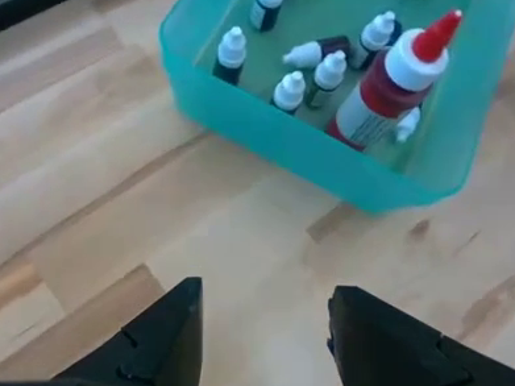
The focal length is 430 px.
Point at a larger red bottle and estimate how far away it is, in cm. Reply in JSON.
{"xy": [406, 70], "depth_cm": 21.1}
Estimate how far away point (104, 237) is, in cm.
26.1
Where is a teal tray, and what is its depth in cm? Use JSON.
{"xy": [289, 136], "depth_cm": 24.3}
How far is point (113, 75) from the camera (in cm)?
29.0
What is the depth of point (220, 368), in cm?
25.1
